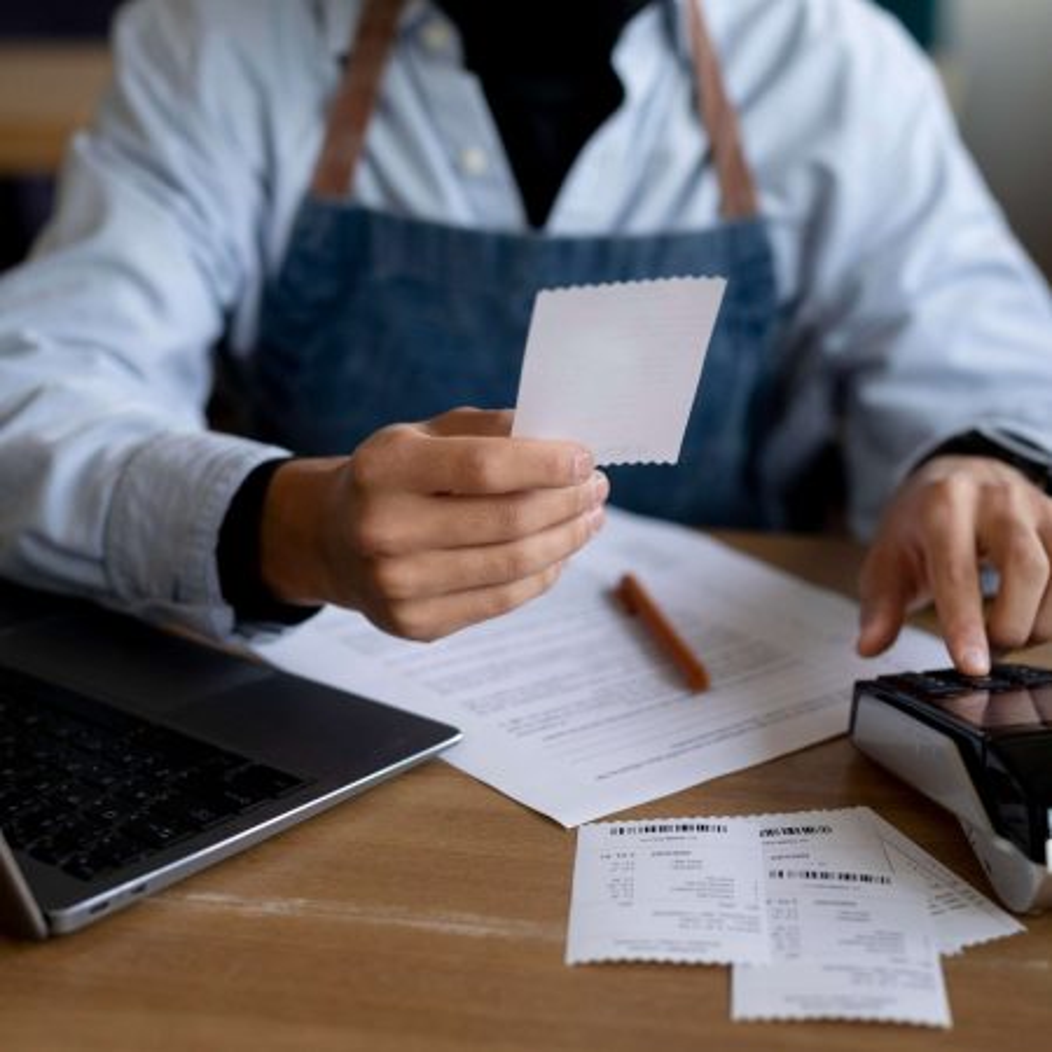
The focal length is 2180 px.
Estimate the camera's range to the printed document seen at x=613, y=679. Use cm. 95.3
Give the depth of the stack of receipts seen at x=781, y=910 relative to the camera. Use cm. 77.4
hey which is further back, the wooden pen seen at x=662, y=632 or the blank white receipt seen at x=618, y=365 wooden pen
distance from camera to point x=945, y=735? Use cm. 81.9
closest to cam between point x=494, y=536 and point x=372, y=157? point x=494, y=536
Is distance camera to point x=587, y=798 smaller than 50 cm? no
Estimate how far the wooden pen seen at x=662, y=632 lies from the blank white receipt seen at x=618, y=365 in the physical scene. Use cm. 21.8
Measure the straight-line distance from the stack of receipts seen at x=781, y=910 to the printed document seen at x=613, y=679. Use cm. 19.9
